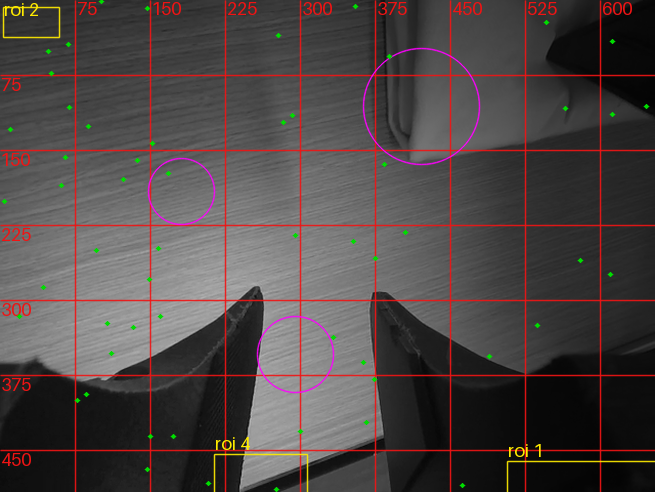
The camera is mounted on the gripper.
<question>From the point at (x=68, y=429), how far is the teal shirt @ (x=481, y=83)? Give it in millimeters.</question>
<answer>~258 millimetres</answer>
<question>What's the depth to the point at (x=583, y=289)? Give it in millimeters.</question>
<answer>~368 millimetres</answer>
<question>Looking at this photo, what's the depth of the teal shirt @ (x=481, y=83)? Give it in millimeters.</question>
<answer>~238 millimetres</answer>
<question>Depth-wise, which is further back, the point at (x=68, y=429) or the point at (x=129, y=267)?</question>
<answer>the point at (x=129, y=267)</answer>
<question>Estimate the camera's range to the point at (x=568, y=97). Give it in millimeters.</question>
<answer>~257 millimetres</answer>
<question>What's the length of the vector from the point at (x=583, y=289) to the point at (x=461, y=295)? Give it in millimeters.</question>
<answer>~137 millimetres</answer>
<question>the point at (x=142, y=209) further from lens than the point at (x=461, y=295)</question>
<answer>no</answer>
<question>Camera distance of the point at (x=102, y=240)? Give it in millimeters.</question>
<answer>~222 millimetres</answer>
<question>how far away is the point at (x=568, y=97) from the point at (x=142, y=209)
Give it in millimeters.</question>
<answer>~272 millimetres</answer>
